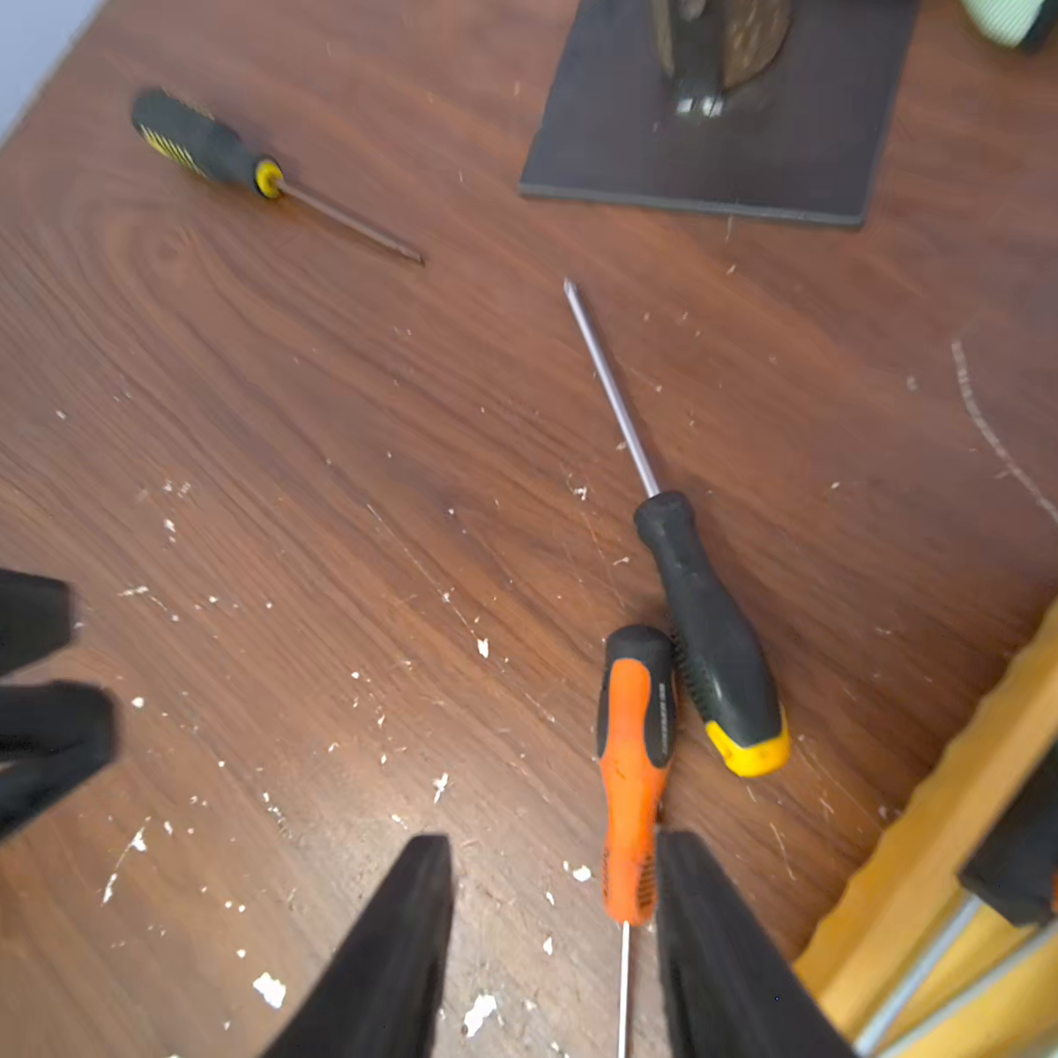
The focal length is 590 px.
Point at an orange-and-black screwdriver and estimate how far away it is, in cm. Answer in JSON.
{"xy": [632, 778], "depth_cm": 18.4}
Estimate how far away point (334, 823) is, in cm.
22.9
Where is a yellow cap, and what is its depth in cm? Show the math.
Location: (760, 757)
Edge pixels: (719, 750), (790, 747)
Apparent size = √((790 − 719)² + (750 − 747)²) = 71 px
Real size ≈ 2.0 cm
Depth = focal length × real size ÷ apparent size = 590 × 2.0 ÷ 71 = 16.6 cm
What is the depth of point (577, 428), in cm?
24.0
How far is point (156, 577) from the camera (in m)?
0.282
